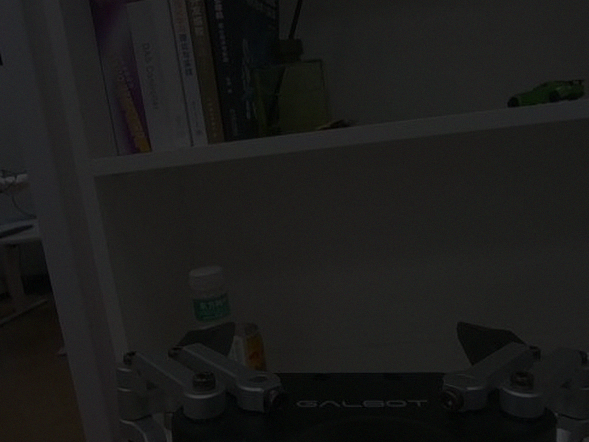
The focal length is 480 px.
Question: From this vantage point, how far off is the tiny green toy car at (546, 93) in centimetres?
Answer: 49.3 cm

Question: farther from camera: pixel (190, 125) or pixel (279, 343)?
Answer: pixel (279, 343)

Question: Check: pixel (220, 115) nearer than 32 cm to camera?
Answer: no

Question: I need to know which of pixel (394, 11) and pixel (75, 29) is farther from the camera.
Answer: pixel (394, 11)

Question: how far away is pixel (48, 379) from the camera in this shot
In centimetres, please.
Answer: 262.6 cm

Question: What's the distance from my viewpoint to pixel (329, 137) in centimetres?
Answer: 48.1 cm

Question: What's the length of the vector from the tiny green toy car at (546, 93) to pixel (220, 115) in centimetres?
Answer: 35.8 cm

